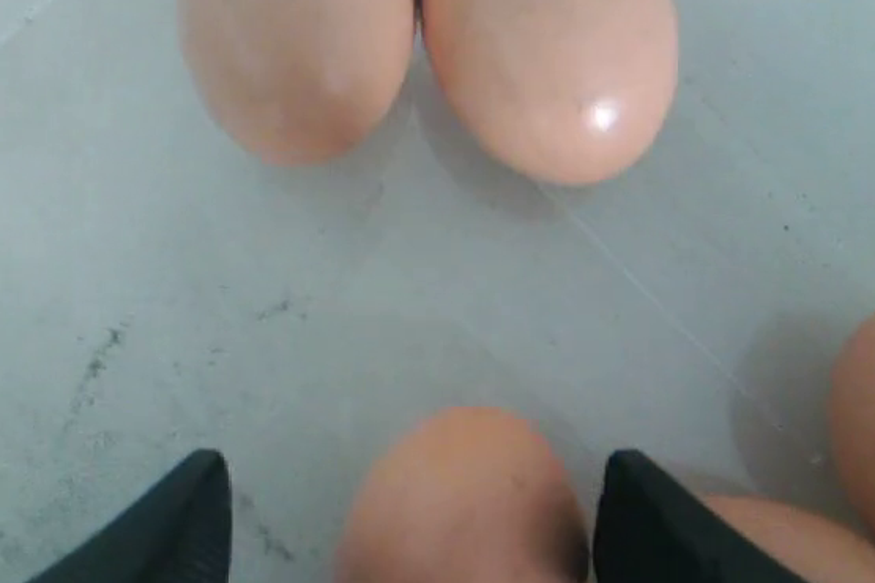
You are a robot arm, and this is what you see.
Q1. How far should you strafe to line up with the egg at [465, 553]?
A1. right 0.6 centimetres

